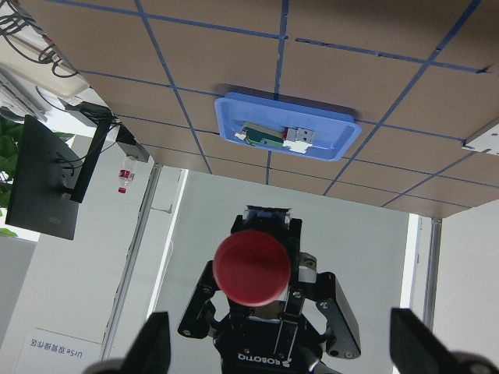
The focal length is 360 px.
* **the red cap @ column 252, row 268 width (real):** 4 centimetres
